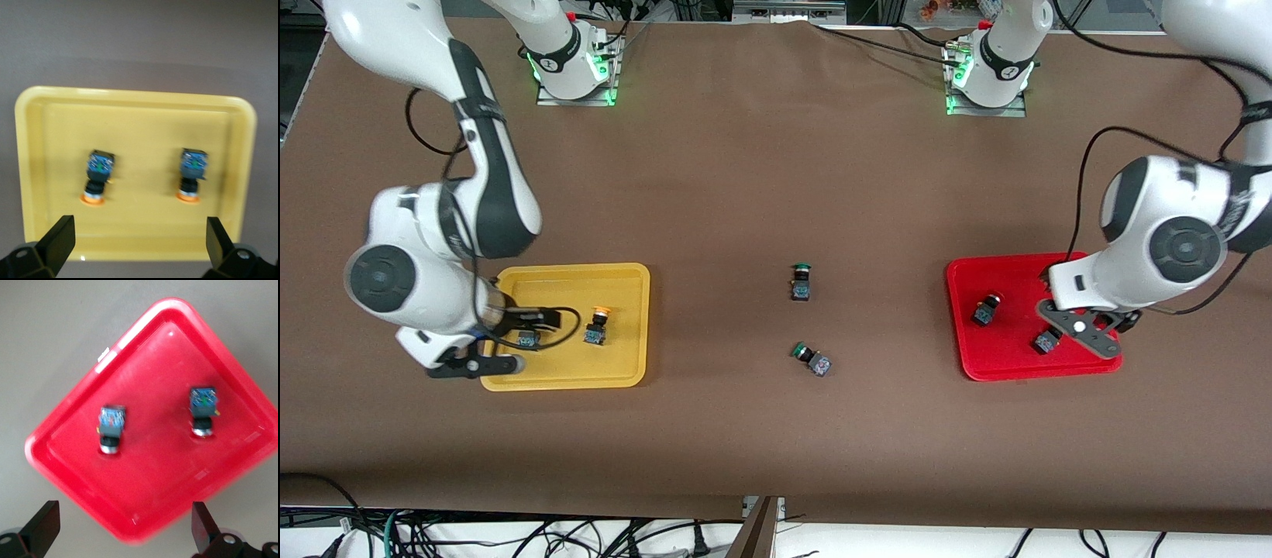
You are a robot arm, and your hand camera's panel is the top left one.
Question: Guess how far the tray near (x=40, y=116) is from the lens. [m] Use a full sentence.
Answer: The camera sees the tray near (x=40, y=116) at a depth of 0.338 m.

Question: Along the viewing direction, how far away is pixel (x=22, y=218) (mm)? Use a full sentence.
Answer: The camera is separated from pixel (x=22, y=218) by 377 mm.

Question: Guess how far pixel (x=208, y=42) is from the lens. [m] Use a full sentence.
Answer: The depth of pixel (x=208, y=42) is 0.317 m.

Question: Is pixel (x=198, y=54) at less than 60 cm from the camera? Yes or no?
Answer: Yes

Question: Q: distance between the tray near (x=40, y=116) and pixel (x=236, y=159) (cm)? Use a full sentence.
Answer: The direct distance between the tray near (x=40, y=116) and pixel (x=236, y=159) works out to 30.0 cm.

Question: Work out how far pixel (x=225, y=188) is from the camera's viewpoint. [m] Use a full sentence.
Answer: Pixel (x=225, y=188) lies at roughly 0.359 m from the camera.

